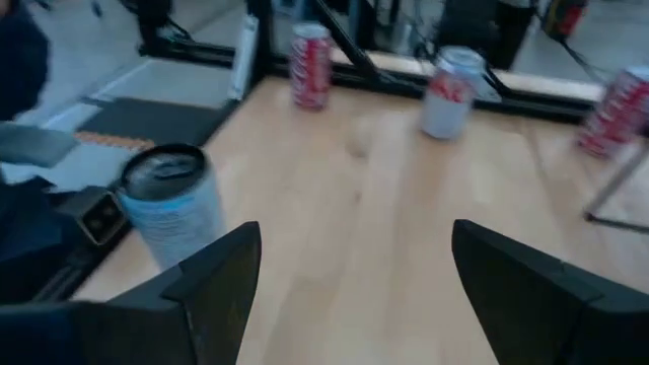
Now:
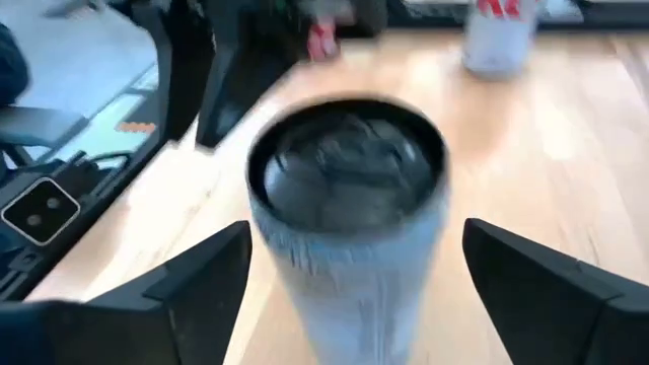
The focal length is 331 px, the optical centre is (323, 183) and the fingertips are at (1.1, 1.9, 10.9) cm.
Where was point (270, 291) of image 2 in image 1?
[283, 299]
